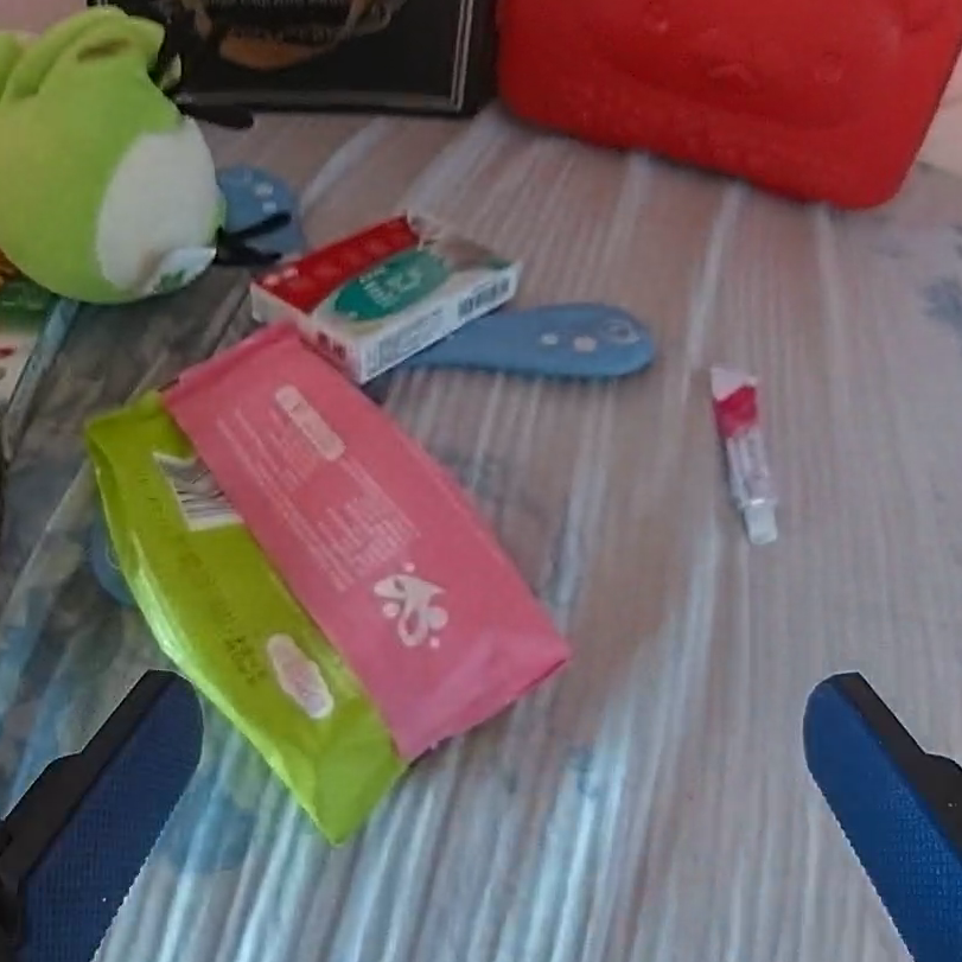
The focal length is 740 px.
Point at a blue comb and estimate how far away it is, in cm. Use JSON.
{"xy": [567, 343], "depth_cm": 31.8}
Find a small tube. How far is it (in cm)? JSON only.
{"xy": [741, 452], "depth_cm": 29.9}
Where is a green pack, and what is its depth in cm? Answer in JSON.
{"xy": [235, 616], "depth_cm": 20.4}
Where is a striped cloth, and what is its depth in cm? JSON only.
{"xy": [638, 900], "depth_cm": 19.5}
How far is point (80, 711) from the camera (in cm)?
20.5
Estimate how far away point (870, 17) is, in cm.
31.9
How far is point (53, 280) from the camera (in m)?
0.264
